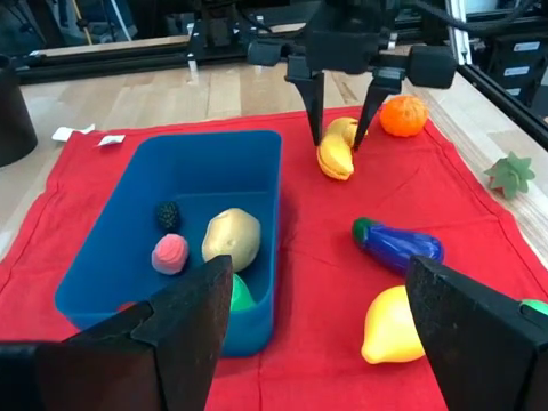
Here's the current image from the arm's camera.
Question: Camera distance of the tan potato at pixel 231,235? Answer in a sentence.
Answer: The camera depth at the tan potato at pixel 231,235 is 27.9 centimetres.

Question: What's the camera-distance offset of the surface at 225,102 beyond the surface at 384,303? Answer in a sentence.
Answer: Depth-wise, the surface at 225,102 exceeds the surface at 384,303 by 30.8 centimetres.

Question: Let me check the distance from the small dark berry at pixel 168,214 to the tan potato at pixel 231,235. Answer in a sentence.
Answer: The distance of the small dark berry at pixel 168,214 from the tan potato at pixel 231,235 is about 8.2 centimetres.

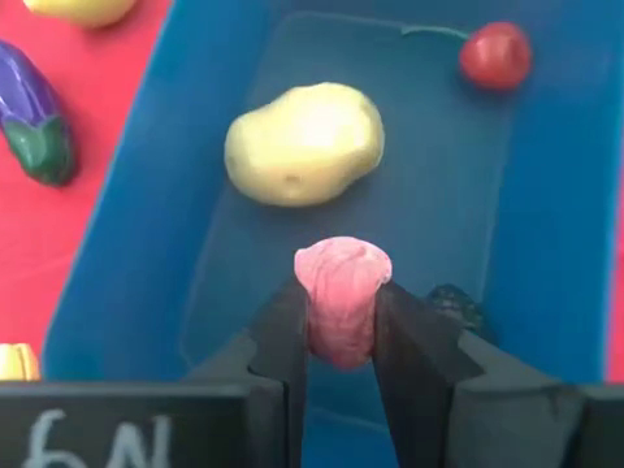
Question: Camera distance of the potato at pixel 304,143? Answer in a sentence.
Answer: The camera depth at the potato at pixel 304,143 is 14.4 centimetres.

Question: What's the camera-distance offset of the surface at 397,269 beyond the surface at 151,185? Answer in a sentence.
Answer: Depth-wise, the surface at 397,269 exceeds the surface at 151,185 by 3.5 centimetres.

Question: Let me check the distance from the potato at pixel 304,143 to the surface at 213,272. Answer in a sentence.
Answer: The distance of the potato at pixel 304,143 from the surface at 213,272 is about 6.6 centimetres.

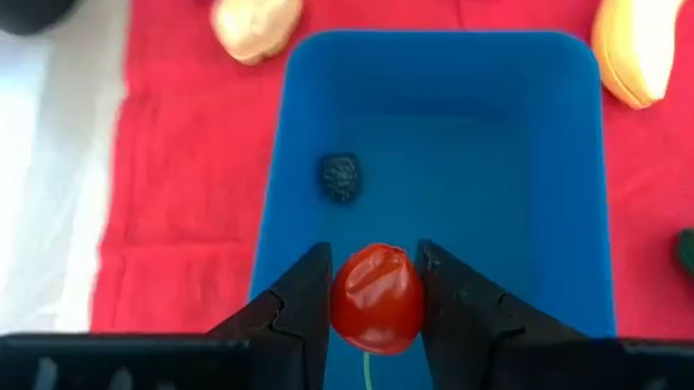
Question: Camera distance of the small red round fruit at pixel 375,299? Answer in a sentence.
Answer: The camera depth at the small red round fruit at pixel 375,299 is 8.8 centimetres.

Question: What's the camera-distance offset of the tan potato at pixel 256,18 beyond the surface at 476,38? Answer in a sentence.
Answer: Depth-wise, the tan potato at pixel 256,18 exceeds the surface at 476,38 by 6.2 centimetres.

Question: Let me check the distance from the small red round fruit at pixel 375,299 to the tan potato at pixel 256,18. Answer in a sentence.
Answer: The distance of the small red round fruit at pixel 375,299 from the tan potato at pixel 256,18 is about 19.6 centimetres.

